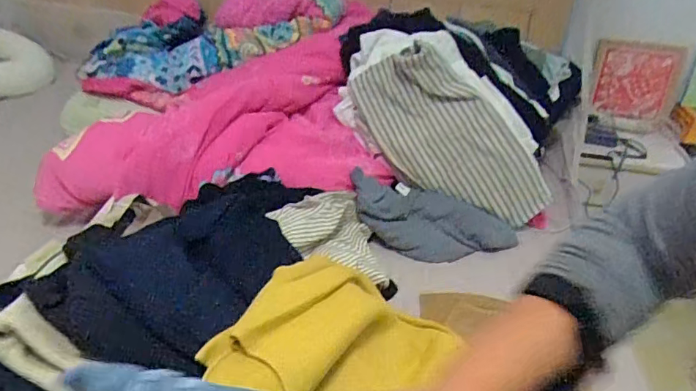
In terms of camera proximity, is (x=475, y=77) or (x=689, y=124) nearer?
(x=475, y=77)

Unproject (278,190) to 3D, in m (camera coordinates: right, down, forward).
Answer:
(-0.135, -0.011, 0.932)

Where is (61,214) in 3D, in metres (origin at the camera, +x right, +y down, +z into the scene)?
(-0.577, 0.038, 0.975)

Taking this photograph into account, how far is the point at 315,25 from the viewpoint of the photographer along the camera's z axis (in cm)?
121.2

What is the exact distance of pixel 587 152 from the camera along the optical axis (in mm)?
1525

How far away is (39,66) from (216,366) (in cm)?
140.2

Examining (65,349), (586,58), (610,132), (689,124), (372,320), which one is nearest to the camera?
(65,349)

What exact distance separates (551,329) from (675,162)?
162.0 cm

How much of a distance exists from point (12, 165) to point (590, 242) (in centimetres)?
147.5

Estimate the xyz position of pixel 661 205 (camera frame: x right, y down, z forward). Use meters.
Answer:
(0.221, 0.007, 0.341)

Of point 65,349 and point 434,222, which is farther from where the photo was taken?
point 434,222

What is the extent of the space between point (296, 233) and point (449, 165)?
0.394 m

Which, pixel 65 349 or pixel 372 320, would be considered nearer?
pixel 65 349

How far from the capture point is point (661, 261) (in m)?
0.346

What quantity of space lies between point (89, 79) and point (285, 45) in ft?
1.643

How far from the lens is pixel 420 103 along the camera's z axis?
111.0cm

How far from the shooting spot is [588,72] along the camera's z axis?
1370mm

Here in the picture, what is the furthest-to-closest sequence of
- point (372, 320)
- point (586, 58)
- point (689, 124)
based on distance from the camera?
point (689, 124) > point (586, 58) > point (372, 320)

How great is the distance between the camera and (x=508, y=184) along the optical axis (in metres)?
1.155

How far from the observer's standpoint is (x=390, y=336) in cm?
75.2

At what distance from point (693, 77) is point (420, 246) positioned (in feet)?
4.850

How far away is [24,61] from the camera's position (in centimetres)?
145.4

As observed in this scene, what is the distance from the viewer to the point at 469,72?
1.160 metres
